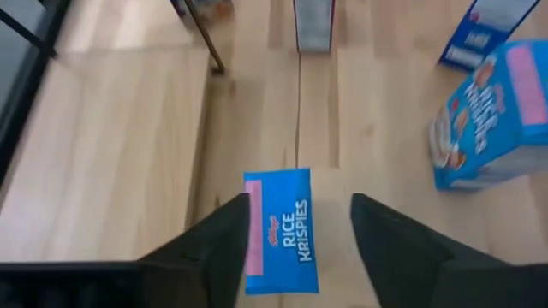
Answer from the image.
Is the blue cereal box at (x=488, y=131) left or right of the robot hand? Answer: Right.
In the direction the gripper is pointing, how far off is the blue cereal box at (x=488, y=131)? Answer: Approximately 90 mm.
